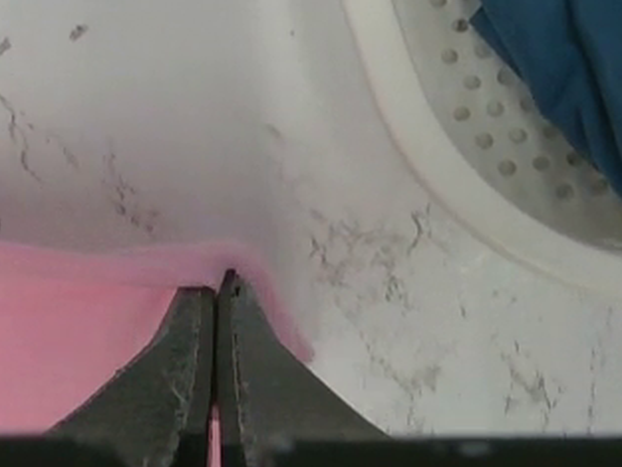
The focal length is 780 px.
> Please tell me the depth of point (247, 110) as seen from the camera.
10.9 inches
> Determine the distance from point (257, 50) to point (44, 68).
3.1 inches
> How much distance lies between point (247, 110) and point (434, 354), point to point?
4.2 inches
